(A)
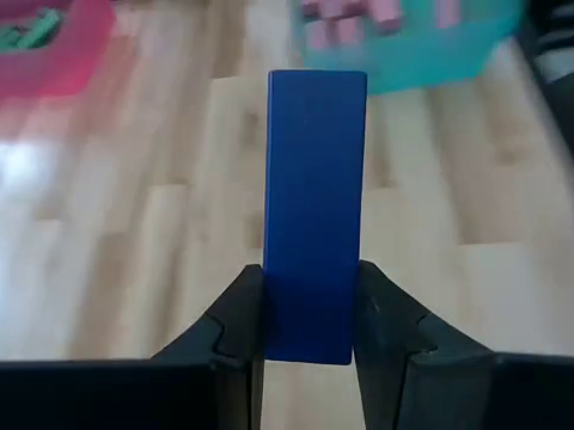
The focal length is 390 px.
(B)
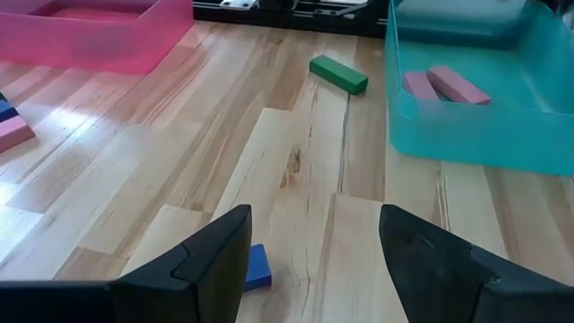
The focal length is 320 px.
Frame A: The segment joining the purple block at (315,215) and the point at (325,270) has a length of 1.4 centimeters.
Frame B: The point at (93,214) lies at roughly 25.2 centimeters from the camera.
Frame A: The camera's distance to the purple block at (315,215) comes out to 9.5 centimeters.
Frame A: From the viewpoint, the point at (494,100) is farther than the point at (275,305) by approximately 27.7 centimeters.
